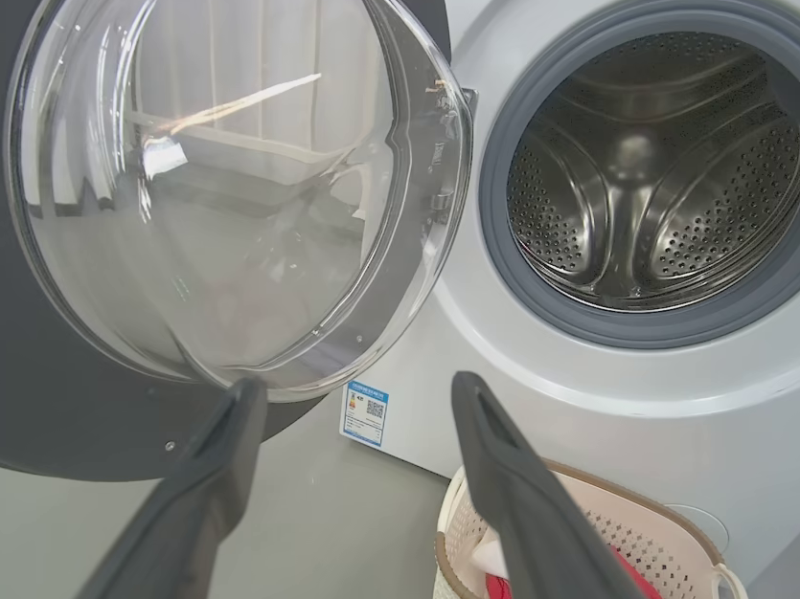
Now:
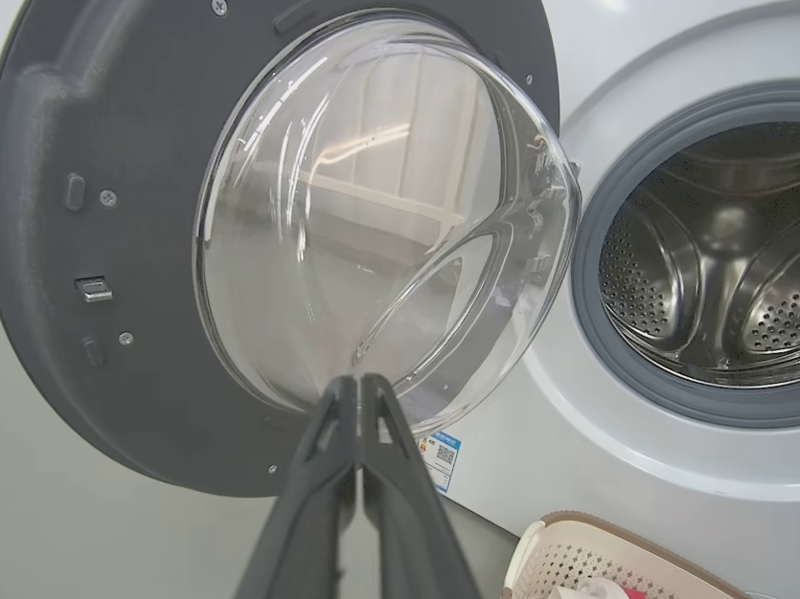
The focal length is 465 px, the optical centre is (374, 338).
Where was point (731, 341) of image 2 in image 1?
[641, 269]
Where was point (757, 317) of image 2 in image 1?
[663, 243]
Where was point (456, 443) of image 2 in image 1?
[384, 396]
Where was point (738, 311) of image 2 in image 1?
[645, 239]
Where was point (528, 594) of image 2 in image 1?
[466, 534]
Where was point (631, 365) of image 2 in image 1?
[547, 299]
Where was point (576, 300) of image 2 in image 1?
[487, 240]
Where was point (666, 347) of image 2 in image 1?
[581, 281]
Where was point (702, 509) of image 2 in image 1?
[620, 432]
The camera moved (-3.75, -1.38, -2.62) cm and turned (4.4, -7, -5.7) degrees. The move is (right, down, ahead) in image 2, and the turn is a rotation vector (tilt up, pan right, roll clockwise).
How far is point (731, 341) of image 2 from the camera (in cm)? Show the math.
In image 1: (641, 269)
Lens distortion: too large to triangulate
Estimated depth ≈ 53.4 cm
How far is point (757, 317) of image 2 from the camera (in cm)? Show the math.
In image 1: (663, 243)
Lens distortion: too large to triangulate
Estimated depth ≈ 51.1 cm
